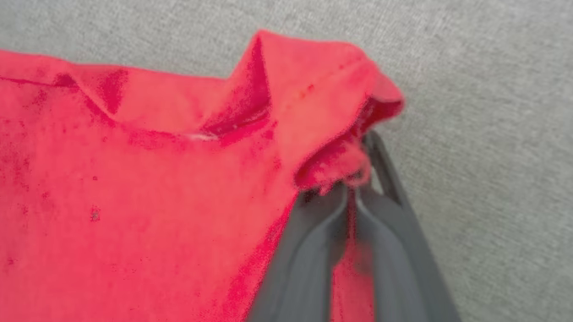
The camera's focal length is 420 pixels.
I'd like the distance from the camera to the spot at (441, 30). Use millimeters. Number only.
169
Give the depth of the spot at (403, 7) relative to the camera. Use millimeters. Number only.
175
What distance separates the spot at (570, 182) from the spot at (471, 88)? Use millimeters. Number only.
54
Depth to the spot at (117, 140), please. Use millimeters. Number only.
176
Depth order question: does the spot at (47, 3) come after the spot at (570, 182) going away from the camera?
yes
